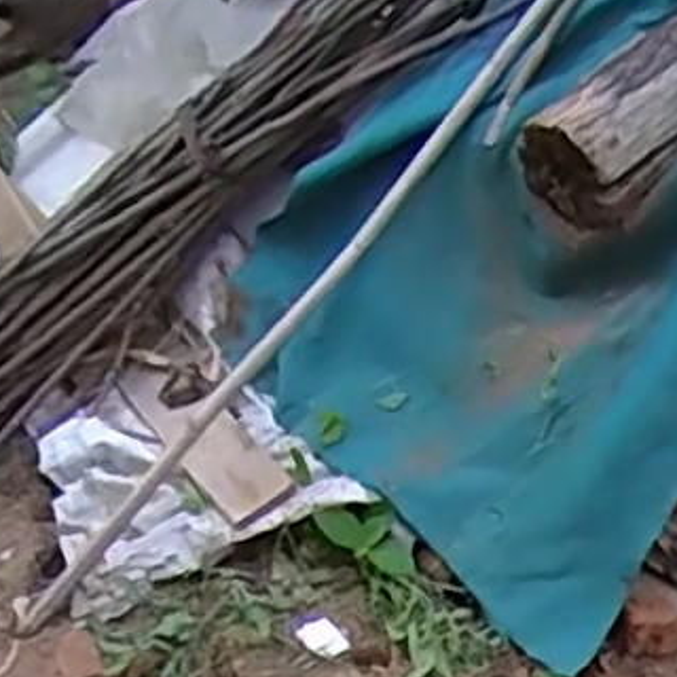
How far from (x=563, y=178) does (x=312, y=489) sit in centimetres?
42.8

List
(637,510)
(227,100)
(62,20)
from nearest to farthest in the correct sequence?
(637,510), (227,100), (62,20)

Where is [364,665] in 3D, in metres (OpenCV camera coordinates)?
(0.027, 0.335, 1.227)

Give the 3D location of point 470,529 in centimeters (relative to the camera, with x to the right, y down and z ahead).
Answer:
(14.0, 20.3, 127.4)

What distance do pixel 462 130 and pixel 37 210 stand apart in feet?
3.27

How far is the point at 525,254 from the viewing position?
139.7 cm

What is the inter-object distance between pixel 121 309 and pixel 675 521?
745 millimetres

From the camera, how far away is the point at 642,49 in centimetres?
127.0

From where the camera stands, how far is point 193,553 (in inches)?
52.51

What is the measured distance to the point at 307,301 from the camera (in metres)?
1.40

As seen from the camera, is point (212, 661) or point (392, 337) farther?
point (392, 337)

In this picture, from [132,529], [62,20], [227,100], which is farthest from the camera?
[62,20]

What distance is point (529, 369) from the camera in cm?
132.9

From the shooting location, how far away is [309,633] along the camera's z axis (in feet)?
4.13

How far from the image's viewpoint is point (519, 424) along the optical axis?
1301mm

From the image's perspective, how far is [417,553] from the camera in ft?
4.25

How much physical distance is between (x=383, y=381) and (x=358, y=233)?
0.19m

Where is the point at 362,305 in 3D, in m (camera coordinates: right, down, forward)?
(0.029, -0.036, 1.420)

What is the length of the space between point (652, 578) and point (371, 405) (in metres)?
0.41

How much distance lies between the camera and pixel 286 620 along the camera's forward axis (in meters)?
1.26

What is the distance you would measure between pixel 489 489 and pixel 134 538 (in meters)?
0.40

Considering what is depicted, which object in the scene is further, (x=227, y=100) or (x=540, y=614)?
(x=227, y=100)

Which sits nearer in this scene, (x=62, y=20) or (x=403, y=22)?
(x=403, y=22)
